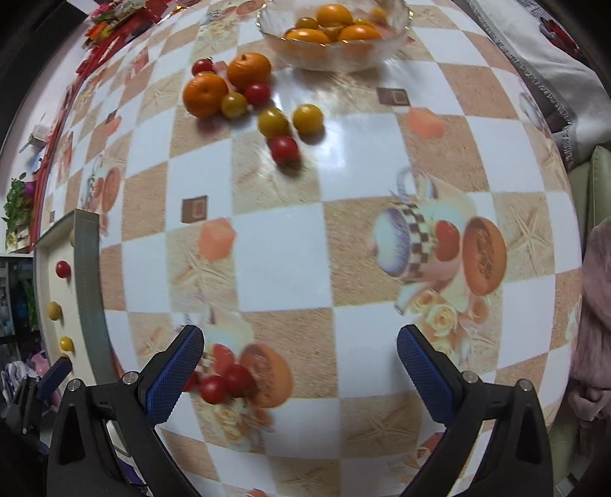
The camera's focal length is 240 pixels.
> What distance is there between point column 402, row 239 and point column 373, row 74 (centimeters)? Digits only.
13.8
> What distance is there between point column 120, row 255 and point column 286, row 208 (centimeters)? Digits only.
16.9
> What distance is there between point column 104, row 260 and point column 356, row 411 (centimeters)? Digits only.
27.3
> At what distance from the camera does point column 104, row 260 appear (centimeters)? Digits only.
18.6
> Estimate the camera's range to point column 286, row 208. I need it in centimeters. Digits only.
15.0
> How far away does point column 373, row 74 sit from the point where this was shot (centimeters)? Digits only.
14.0
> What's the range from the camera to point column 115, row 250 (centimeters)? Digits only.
18.1
